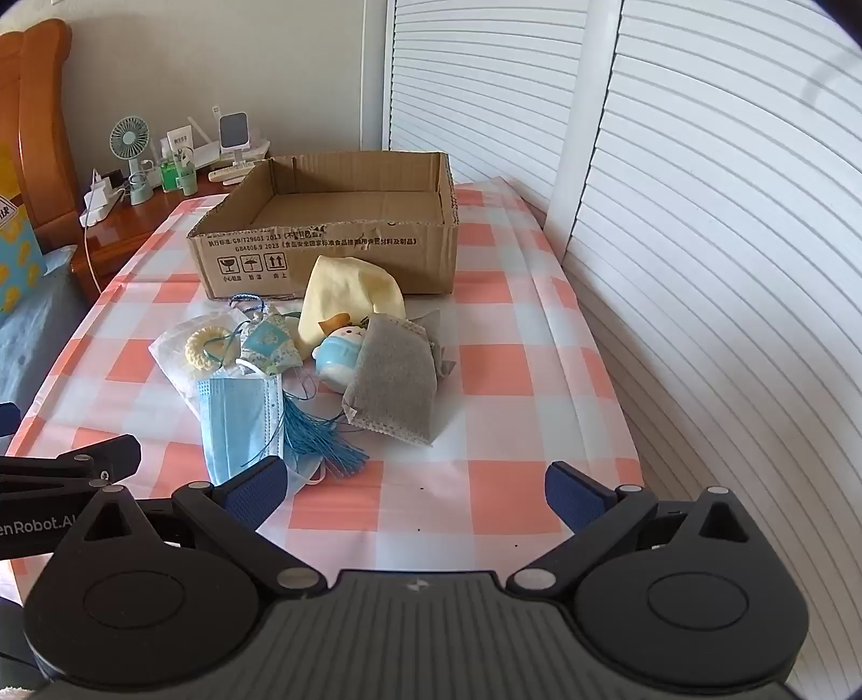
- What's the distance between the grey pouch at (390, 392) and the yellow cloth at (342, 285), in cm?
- Estimated: 10.0 centimeters.
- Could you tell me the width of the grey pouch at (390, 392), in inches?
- About 2.3 inches across.
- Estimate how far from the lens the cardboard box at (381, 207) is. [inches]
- That's 19.3 inches.
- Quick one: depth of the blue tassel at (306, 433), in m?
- It's about 0.261 meters away.
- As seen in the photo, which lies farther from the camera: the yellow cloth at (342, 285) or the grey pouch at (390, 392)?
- Probably the yellow cloth.
